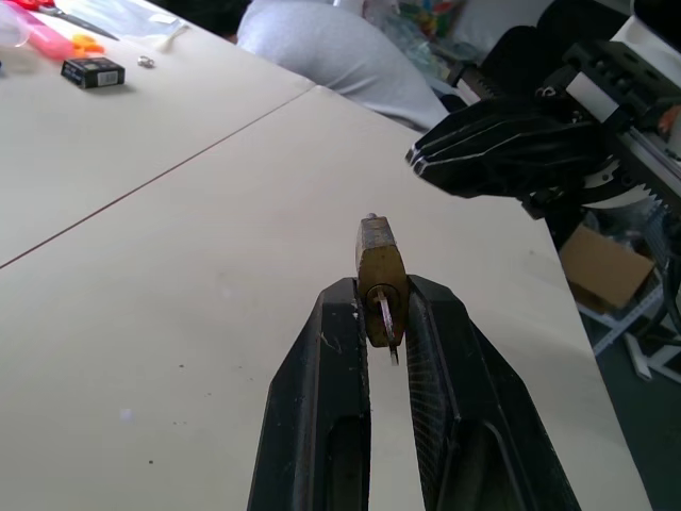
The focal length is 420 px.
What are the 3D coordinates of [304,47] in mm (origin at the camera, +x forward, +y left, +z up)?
(753, 63, 371)

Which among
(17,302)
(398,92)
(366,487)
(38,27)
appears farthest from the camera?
(398,92)

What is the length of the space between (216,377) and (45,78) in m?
0.34

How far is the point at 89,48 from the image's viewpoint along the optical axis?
447mm

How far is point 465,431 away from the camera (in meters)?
0.06

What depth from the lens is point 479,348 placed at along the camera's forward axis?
0.07 meters

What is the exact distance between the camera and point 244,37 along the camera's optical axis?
0.76m

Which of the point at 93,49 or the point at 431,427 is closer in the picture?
the point at 431,427

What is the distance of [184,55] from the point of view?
0.54 metres

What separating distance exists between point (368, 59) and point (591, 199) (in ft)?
2.37

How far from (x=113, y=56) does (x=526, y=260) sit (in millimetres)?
489

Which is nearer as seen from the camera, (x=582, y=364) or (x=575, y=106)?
(x=575, y=106)

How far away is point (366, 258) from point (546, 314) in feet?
1.10

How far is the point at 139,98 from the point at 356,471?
44.1cm

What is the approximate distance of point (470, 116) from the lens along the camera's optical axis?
15.3 centimetres

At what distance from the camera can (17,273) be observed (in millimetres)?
221

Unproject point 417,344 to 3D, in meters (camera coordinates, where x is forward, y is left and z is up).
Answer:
(0.079, -0.014, -0.016)

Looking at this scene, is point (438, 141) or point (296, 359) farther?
point (438, 141)

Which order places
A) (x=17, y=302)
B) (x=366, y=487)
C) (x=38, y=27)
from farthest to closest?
1. (x=38, y=27)
2. (x=17, y=302)
3. (x=366, y=487)

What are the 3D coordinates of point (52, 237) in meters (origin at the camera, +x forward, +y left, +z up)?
(0.247, 0.167, 0.011)

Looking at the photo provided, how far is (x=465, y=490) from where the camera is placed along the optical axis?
6.3 cm

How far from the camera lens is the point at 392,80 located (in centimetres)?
83.1

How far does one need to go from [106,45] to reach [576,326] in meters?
0.57
